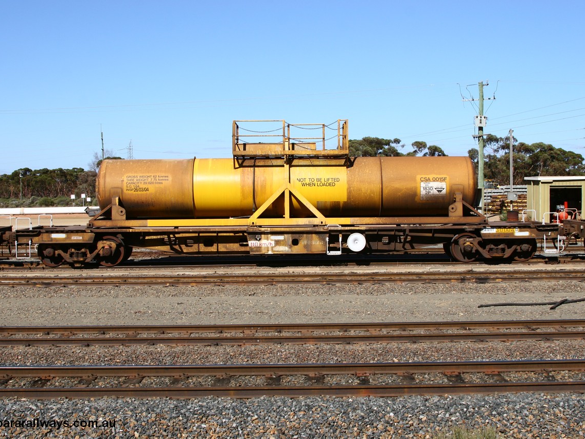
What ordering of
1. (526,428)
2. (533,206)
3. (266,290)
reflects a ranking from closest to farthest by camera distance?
1. (526,428)
2. (266,290)
3. (533,206)

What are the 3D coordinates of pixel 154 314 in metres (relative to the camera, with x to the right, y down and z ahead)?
(-2.60, 1.78, 9.17)

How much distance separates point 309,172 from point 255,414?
9.80 meters

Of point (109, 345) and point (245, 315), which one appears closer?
point (109, 345)

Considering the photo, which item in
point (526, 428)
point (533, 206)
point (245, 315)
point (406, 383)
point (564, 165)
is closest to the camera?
point (526, 428)

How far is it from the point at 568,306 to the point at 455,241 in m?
5.27

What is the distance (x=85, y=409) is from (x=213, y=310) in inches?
171

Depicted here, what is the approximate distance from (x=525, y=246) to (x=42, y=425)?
13.4 meters

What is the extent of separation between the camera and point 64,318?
895 cm

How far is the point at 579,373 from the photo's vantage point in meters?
5.97

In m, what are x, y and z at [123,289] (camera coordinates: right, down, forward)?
(-3.88, 1.61, 11.22)

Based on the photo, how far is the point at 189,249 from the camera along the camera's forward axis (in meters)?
14.4

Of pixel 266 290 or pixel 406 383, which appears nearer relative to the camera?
pixel 406 383

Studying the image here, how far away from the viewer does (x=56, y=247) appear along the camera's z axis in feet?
47.7

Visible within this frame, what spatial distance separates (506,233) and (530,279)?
9.27 ft

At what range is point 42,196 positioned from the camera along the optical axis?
79.0m

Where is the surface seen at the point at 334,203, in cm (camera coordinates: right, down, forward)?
(121, -46, 1417)

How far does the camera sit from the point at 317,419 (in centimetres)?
483

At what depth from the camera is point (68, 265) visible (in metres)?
15.5

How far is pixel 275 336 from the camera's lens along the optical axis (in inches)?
289

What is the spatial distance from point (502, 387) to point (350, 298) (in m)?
4.88

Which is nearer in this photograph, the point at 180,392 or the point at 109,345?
the point at 180,392

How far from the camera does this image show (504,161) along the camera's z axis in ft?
185
